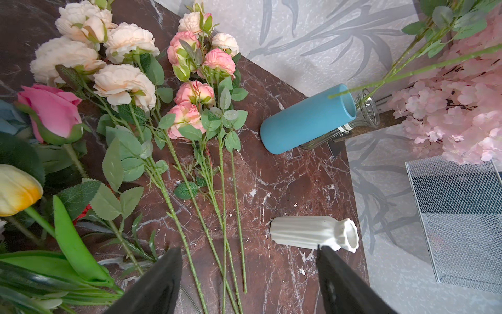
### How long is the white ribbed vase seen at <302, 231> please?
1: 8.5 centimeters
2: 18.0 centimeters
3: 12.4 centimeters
2

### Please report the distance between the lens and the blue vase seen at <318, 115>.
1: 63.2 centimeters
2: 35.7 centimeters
2

